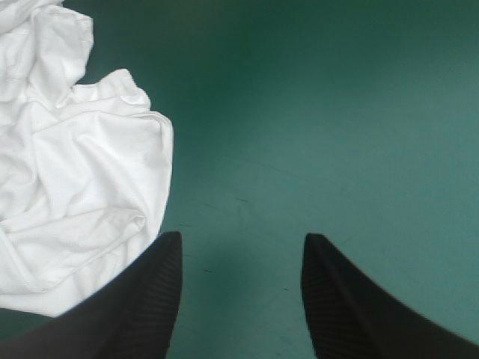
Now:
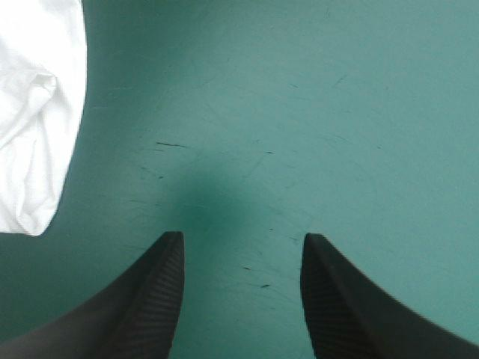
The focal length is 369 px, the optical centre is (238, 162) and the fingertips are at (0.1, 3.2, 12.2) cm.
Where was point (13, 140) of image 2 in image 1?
[104, 255]
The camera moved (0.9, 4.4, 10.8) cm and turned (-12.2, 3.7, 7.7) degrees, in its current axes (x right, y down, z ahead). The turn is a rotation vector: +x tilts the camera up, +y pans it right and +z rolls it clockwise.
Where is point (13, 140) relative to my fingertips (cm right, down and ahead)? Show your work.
In image 1: (104, 255)
Lens distortion: small
Corrected for the turn = (104, 255) rotated by (12.2, -3.7, -7.7) degrees = (90, 194)
Disparity in x = 90 - 13 = 77 px
Pixels from centre = 90 - 238 = -148 px
Depth = (focal length × move right - pixels from centre × move ahead) / disparity = (369 × 0.9 - (-148) × 10.8) / 77 = (332.1 - (-1598.4)) / 77 = 1930.5 / 77 = 25.1 cm
Right of the camera = (x - centre x) × depth / focal length = (13 - 238) × 25.1 / 369 = -15.3 cm
Down from the camera = (y - centre y) × depth / focal length = (140 - 162) × 25.1 / 369 = -1.5 cm
From the fingertips = (right, down, depth) - fingertips = (-15.3, -1.5, 25.1) - (0.1, 3.2, 12.2) = (-15.4, -4.7, 12.9) cm
If I closed now, would that point be between the fingertips? no
